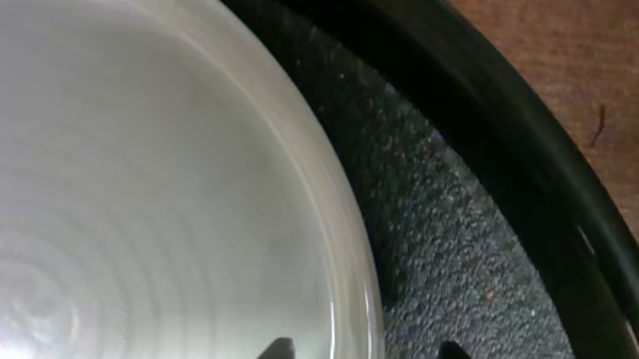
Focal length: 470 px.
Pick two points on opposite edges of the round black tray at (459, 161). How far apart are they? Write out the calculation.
Physical span ≈ 4.7 cm
Edges: (365, 222), (545, 107)
Span in the image = √((545 − 365)² + (222 − 107)²) = 214 px
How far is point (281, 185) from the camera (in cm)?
11.2
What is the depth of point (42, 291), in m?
0.117
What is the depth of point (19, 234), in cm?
11.5
